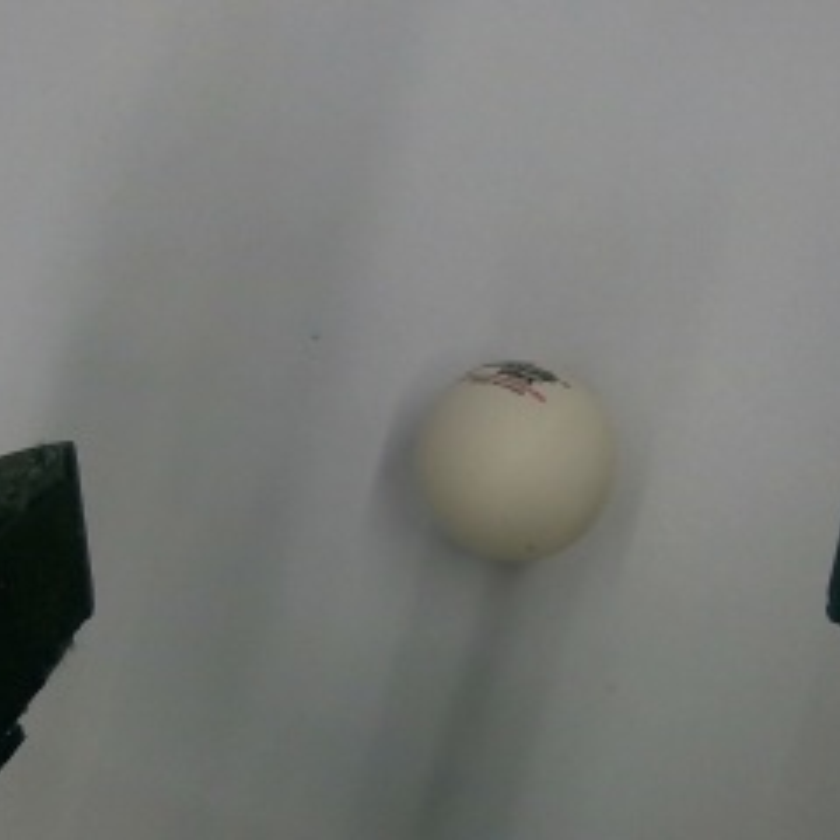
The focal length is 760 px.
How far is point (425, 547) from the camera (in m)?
0.181
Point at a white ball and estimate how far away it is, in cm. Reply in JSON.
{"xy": [519, 435], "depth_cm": 14.0}
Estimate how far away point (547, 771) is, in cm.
17.3
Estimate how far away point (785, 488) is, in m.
0.167
